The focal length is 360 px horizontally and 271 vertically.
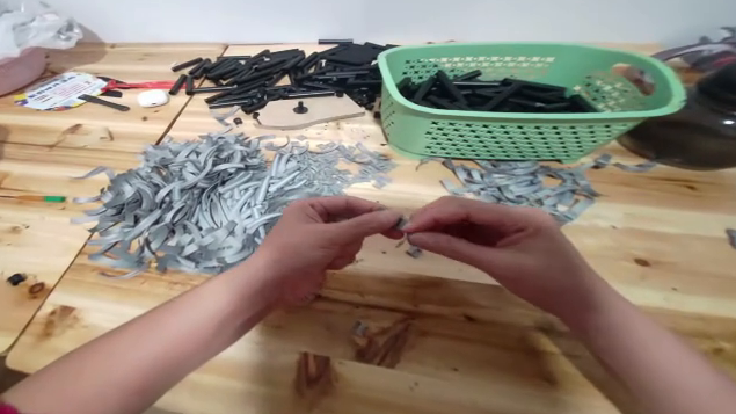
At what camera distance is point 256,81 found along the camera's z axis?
57.5cm

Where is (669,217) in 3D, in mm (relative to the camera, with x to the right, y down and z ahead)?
(292, 0, 509)

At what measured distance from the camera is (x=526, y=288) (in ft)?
0.967

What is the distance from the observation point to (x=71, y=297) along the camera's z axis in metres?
0.318

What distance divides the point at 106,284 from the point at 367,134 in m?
0.402

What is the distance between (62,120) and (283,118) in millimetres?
376

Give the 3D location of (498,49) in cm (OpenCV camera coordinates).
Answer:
(17.9, -28.8, 53.4)

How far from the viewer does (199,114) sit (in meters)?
0.507

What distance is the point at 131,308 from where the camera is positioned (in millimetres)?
327

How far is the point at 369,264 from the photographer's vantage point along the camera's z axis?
1.311 feet

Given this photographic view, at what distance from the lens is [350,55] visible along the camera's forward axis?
0.663 metres

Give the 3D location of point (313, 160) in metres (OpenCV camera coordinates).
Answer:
(-0.066, -0.077, 0.469)

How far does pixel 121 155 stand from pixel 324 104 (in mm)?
322

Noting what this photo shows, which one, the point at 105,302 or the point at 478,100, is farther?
the point at 478,100

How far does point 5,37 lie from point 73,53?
0.860ft

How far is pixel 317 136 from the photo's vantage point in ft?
1.674

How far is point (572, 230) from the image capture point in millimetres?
474

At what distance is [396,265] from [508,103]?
30.4 cm

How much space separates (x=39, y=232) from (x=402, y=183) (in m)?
0.436
